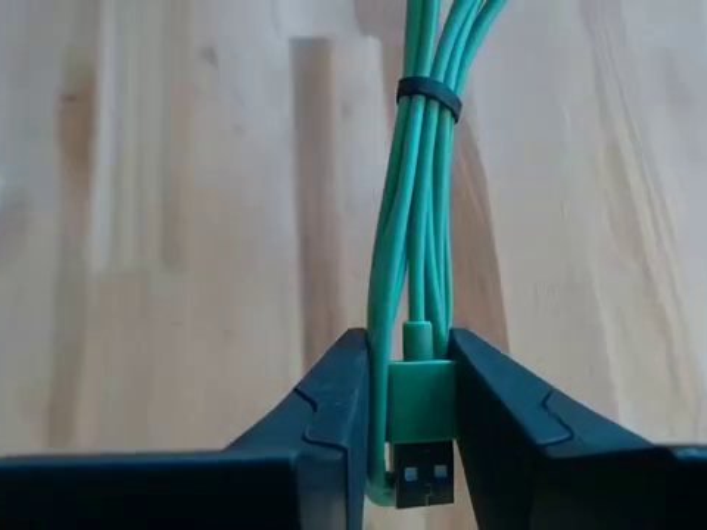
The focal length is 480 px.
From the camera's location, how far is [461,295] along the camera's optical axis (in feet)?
0.69

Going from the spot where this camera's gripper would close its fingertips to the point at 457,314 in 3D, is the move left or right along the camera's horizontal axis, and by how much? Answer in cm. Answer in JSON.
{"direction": "right", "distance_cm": 3.1}

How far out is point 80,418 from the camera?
18.8 cm

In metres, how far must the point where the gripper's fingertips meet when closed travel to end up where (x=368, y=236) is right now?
0.11

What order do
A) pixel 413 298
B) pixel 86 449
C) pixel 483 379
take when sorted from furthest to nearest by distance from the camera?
pixel 86 449, pixel 413 298, pixel 483 379

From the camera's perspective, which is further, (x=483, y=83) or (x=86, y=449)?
(x=483, y=83)

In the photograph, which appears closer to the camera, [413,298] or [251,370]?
[413,298]

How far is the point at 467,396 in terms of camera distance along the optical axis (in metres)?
0.08

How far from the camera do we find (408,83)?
0.350 ft

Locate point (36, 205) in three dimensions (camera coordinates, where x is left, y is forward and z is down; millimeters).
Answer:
(136, 207, -26)

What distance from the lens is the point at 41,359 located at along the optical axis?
19.3 cm

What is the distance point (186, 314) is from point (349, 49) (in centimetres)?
14.7

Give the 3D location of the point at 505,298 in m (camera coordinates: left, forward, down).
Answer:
(-0.068, 0.210, 0.015)

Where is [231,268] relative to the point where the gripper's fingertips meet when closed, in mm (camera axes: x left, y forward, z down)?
(66, 97, -17)

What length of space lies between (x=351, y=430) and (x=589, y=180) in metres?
0.21

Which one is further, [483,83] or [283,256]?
[483,83]

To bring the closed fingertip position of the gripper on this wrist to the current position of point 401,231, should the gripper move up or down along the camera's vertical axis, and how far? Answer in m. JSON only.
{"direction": "up", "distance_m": 0.026}

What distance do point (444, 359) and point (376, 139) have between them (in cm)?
15.0

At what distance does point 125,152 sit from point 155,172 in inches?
0.66

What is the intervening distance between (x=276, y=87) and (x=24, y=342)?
0.502ft

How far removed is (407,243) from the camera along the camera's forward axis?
0.336 ft

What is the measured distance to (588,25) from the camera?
0.25m

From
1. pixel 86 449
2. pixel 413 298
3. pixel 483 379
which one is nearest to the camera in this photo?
pixel 483 379

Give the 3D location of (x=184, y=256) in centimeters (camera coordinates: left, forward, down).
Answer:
(7.2, 20.6, -0.3)

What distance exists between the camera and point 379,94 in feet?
0.75

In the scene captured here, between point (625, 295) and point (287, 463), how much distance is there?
8.66 inches

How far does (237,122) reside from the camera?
0.22 meters
